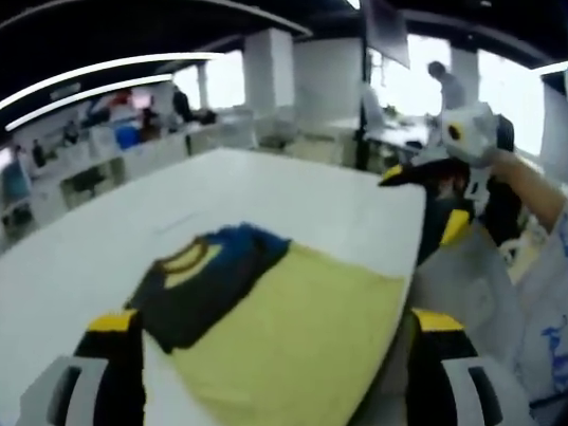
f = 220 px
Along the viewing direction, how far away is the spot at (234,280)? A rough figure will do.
0.4 m
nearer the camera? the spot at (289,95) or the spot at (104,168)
the spot at (104,168)
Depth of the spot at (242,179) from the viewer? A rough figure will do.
0.9 m
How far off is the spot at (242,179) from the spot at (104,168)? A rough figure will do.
2.9 m
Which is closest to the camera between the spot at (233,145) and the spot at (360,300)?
the spot at (360,300)
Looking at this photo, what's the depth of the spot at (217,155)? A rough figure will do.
1.2 m
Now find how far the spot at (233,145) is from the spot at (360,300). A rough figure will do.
2.7 m
